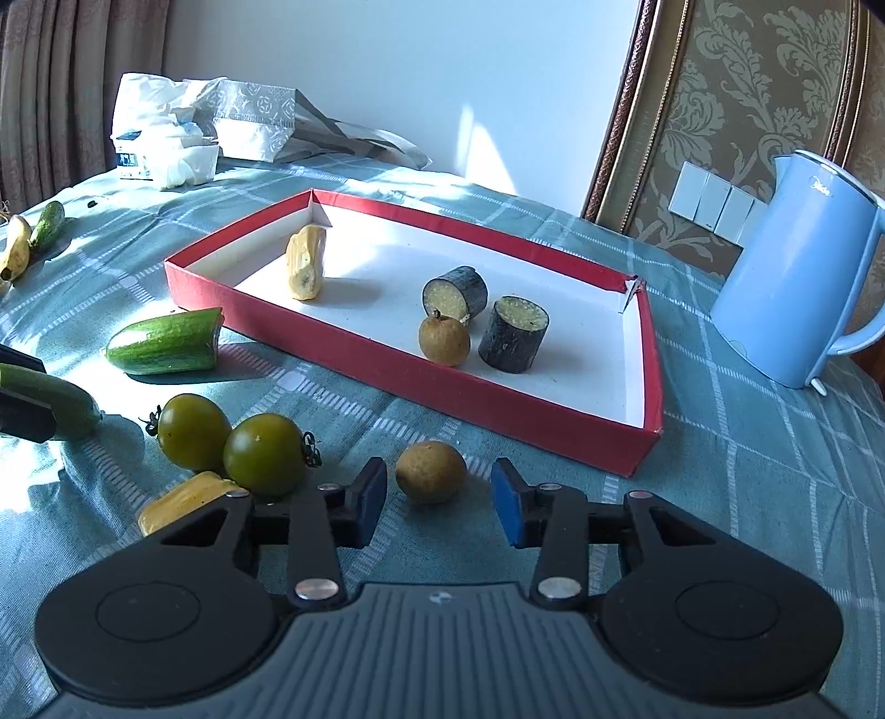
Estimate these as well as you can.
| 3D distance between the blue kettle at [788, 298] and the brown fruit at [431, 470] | 38.5 centimeters |
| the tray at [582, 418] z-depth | 18.4 centimeters |
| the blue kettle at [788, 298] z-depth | 29.4 centimeters |
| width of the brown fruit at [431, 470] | 2.8 centimeters |
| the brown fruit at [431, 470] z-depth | 16.3 centimeters |
